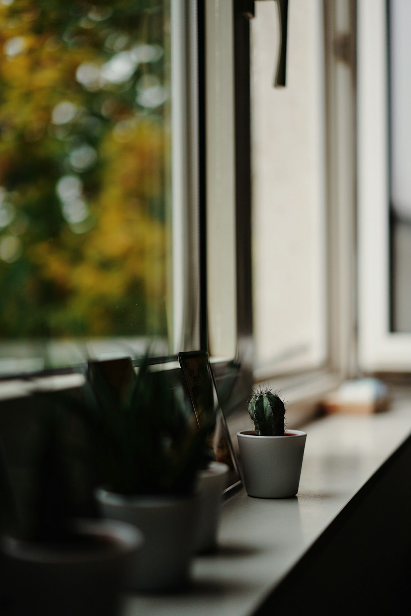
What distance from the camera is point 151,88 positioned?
3.70 feet

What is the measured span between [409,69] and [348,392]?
4.23ft

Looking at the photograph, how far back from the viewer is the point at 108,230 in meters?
0.97

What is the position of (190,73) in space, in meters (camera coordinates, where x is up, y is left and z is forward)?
(0.43, 0.03, 1.25)

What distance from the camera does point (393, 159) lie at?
101 inches

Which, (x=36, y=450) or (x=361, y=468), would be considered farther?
(x=361, y=468)

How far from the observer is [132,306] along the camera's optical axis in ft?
3.32

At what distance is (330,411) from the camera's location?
202cm

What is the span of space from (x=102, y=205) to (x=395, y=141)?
1.89 meters

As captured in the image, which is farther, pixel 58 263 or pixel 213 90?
pixel 213 90

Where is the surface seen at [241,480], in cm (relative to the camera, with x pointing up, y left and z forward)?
(-26, -6, 105)

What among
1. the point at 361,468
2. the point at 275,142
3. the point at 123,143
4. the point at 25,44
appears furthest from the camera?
the point at 275,142

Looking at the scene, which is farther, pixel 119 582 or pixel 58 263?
pixel 58 263

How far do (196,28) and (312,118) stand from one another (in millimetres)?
1069

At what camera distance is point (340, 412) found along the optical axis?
2018 mm

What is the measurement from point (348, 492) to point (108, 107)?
662mm

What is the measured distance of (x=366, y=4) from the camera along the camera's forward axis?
2512 mm

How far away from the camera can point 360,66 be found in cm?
253

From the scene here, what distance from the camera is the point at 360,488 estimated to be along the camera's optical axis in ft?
3.45

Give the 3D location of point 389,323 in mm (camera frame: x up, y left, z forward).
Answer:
(-56, -677, 2512)

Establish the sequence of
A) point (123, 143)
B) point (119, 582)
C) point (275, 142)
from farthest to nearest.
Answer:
point (275, 142) > point (123, 143) > point (119, 582)

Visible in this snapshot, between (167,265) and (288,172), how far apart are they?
97 cm

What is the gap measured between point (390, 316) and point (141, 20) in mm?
1700
